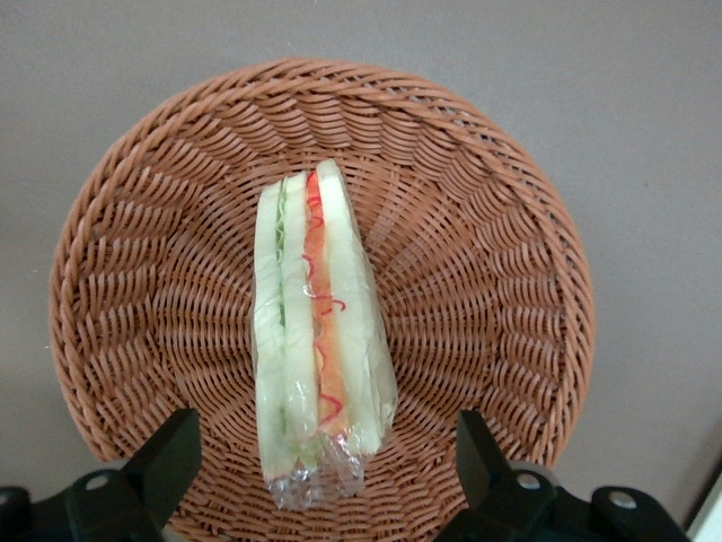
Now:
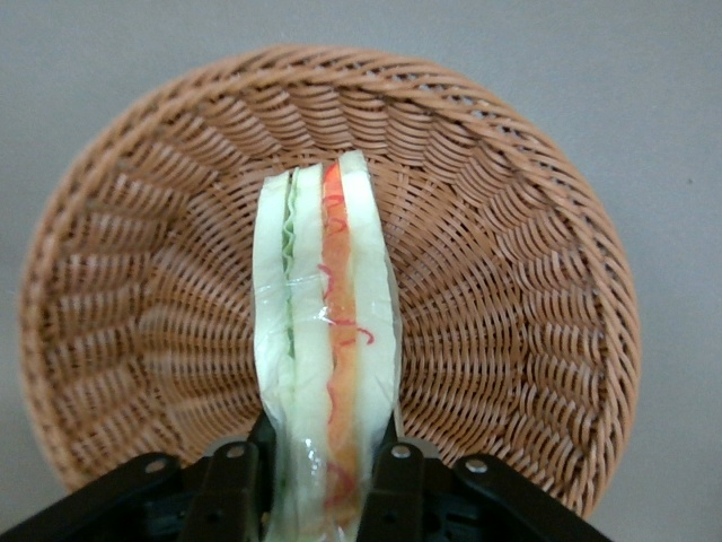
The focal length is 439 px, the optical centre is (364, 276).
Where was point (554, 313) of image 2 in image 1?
[524, 297]
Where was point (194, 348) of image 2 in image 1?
[204, 323]
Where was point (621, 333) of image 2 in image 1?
[578, 315]
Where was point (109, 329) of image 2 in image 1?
[128, 305]
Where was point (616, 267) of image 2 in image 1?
[575, 257]
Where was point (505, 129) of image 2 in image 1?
[483, 136]
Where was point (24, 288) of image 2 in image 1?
[58, 266]
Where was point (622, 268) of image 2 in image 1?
[580, 258]
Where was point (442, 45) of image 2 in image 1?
[432, 58]
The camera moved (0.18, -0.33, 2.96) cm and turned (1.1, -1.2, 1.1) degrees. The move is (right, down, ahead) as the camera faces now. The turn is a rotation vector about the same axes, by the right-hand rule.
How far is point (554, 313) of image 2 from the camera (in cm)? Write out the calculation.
Match in image 1: (524, 297)
Lens distortion: small
Without the rotation = (524, 297) rotated by (-1.1, 1.2, -1.1) degrees = (535, 302)
Parallax in x = 535 - 554 = -19 px
Pixels from centre = 535 - 364 = 171 px
Depth = (focal length · move right - pixels from centre · move ahead) / parallax = (439 · 0.18 - 171 · 2.96) / (-19) = (79.02 - 506.16) / (-19) = -427.14 / (-19) = 22.5 cm
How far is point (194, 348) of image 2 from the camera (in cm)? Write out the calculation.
Match in image 1: (204, 323)
Lens distortion: small
Without the rotation = (204, 323) rotated by (-1.1, 1.2, -1.1) degrees = (215, 334)
Parallax in x = 215 - 194 = 21 px
Pixels from centre = 215 - 364 = -149 px
Depth = (focal length · move right - pixels from centre · move ahead) / parallax = (439 · 0.18 - (-149) · 2.96) / 21 = (79.02 - (-441.04)) / 21 = 520.06 / 21 = 24.8 cm
